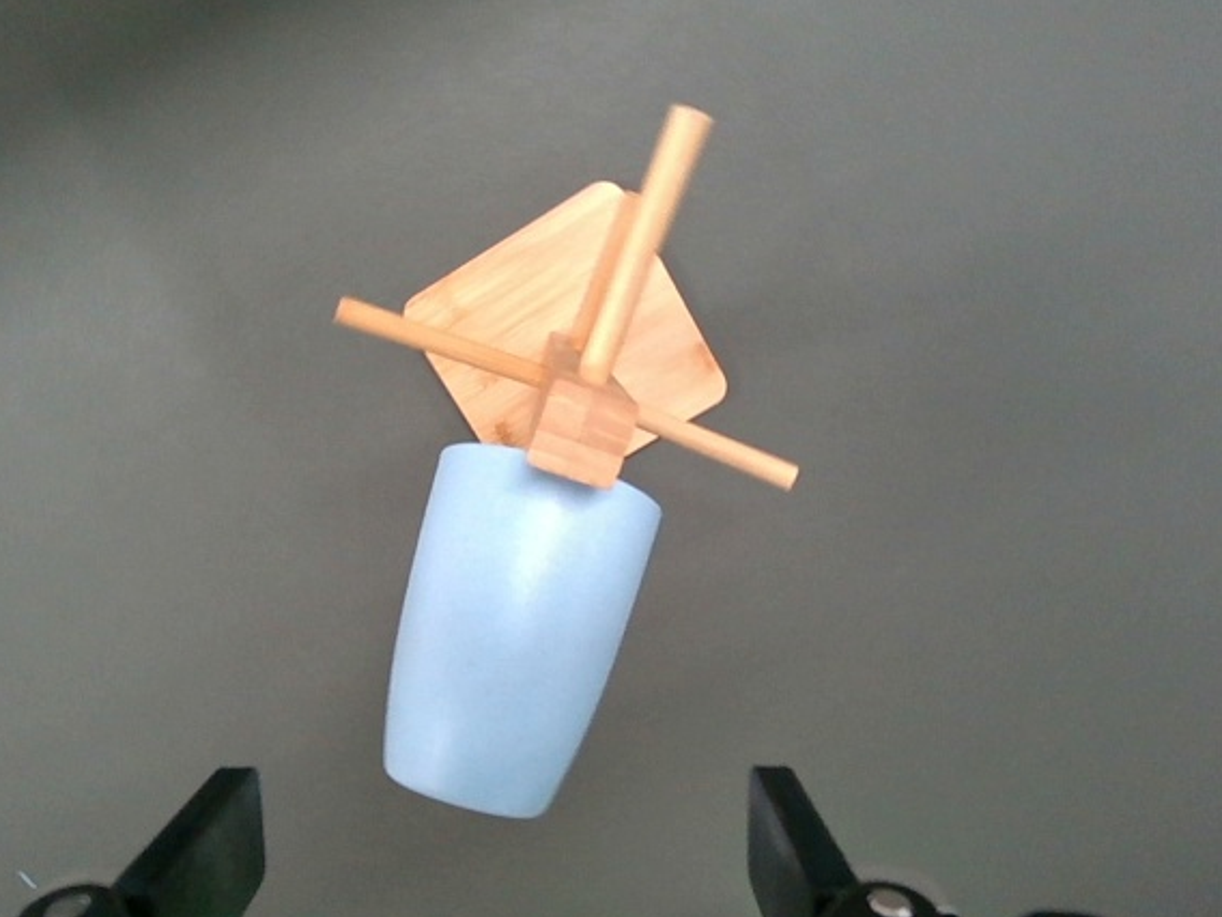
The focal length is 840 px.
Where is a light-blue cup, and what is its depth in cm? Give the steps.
Location: (530, 558)
Endpoints: (405, 604), (612, 663)
Apparent span = √((612 − 405)² + (663 − 604)²) = 215 px
Physical span ≈ 6.8 cm
Distance from the camera = focal length × physical span ÷ apparent span = 840 × 6.8 ÷ 215 = 26.6 cm
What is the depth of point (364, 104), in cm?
52.2
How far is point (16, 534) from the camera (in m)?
0.584
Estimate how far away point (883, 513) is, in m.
0.578
